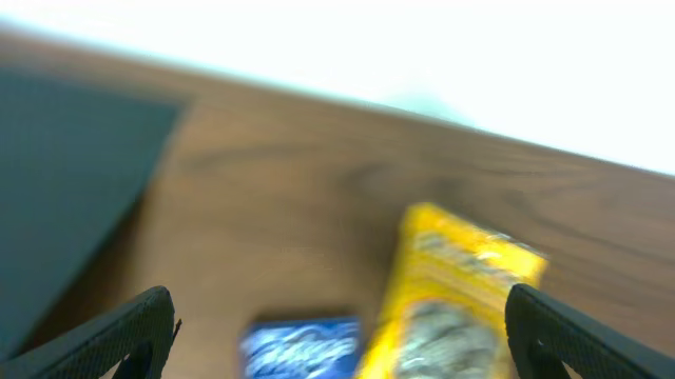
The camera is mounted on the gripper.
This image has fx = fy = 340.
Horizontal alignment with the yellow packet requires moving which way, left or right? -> right
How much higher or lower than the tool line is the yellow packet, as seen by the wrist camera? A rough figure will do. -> 13 centimetres down
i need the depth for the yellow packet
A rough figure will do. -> 24 centimetres
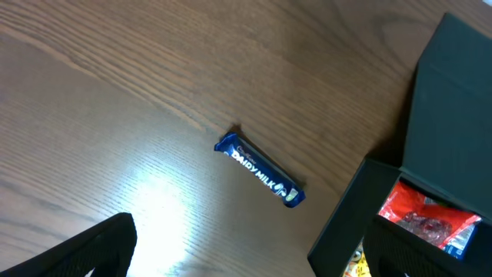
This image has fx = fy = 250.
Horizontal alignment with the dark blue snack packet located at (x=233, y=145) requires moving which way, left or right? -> left
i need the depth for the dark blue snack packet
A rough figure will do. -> 33 centimetres
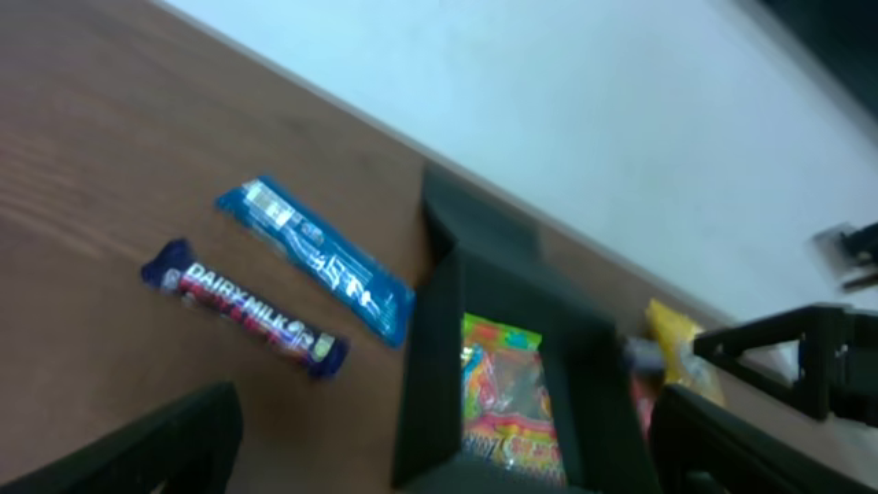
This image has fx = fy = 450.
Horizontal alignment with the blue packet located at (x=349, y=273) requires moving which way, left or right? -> left
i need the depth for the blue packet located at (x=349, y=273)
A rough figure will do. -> 36 centimetres
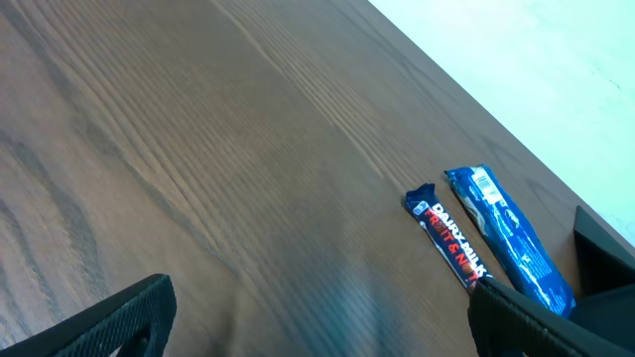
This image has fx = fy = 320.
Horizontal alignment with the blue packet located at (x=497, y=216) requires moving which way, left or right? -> right
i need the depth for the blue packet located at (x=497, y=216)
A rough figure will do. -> 33 centimetres
